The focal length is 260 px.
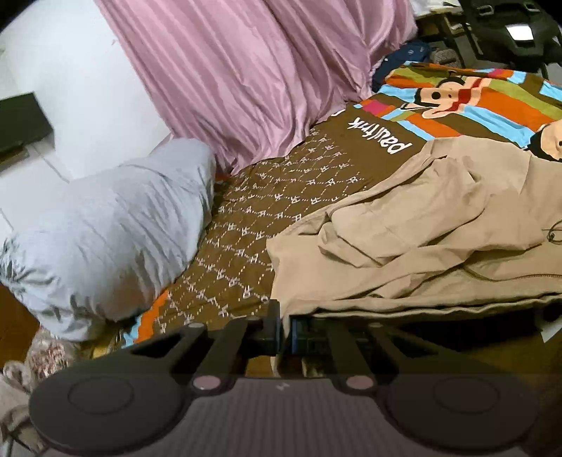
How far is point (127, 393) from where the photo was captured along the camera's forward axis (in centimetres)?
4.8

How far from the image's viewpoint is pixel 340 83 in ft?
3.988

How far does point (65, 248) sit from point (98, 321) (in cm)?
23.1

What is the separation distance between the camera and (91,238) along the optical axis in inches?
22.26

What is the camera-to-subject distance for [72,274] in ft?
1.629

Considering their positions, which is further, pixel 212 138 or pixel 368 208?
pixel 212 138

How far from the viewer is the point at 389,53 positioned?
3.754 ft

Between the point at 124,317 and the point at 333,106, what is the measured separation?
1347mm

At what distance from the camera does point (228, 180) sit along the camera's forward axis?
1231 millimetres

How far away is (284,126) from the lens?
1070mm

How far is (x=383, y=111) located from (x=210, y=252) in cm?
81.3

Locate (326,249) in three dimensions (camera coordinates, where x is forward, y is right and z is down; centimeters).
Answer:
(42.4, 6.9, 0.7)

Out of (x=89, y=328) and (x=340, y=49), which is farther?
(x=340, y=49)

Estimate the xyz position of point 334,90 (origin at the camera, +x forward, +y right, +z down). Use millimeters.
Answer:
(1203, 269, -824)

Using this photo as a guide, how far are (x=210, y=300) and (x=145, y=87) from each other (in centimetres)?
125.7

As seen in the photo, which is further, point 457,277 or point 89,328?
point 89,328

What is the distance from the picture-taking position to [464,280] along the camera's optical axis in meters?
0.253
